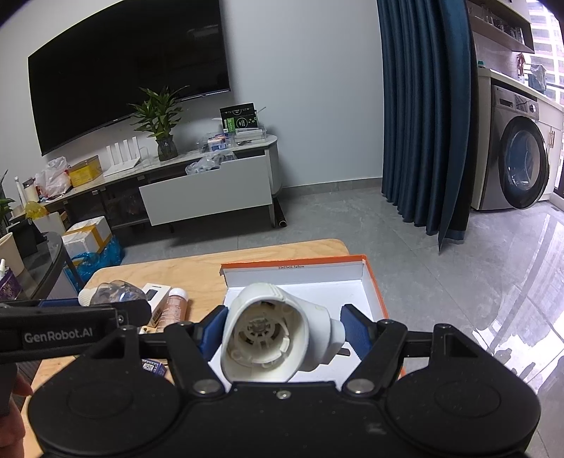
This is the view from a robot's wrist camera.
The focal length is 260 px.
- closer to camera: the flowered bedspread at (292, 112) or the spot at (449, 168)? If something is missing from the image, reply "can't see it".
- can't see it
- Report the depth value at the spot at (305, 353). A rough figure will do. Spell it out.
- Four inches.
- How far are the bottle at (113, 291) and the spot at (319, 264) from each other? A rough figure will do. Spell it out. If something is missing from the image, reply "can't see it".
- Twelve inches.
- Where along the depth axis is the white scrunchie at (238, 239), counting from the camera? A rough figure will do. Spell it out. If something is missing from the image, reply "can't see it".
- can't see it
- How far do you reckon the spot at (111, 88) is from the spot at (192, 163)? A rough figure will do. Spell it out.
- Thirty-one inches.
